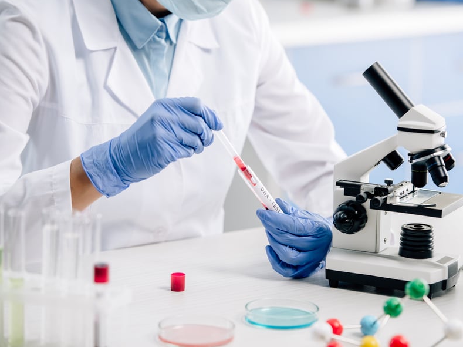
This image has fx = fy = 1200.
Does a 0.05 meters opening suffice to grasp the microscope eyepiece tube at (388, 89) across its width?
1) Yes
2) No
1
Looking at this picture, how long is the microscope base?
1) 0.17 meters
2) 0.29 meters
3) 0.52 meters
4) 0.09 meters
1
